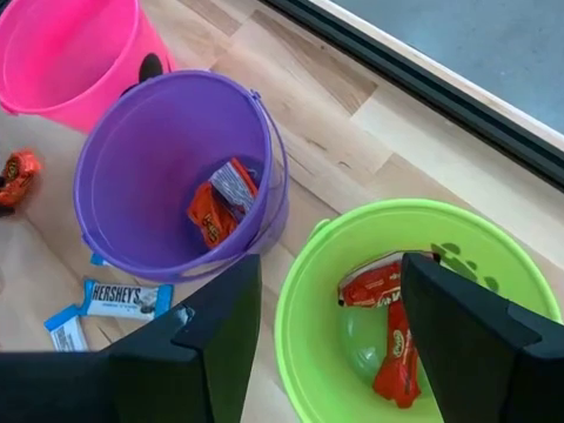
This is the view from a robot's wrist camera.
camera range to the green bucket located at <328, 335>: 11.5 in
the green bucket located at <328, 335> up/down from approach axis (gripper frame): 5.3 in down
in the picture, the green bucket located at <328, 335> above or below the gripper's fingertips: below
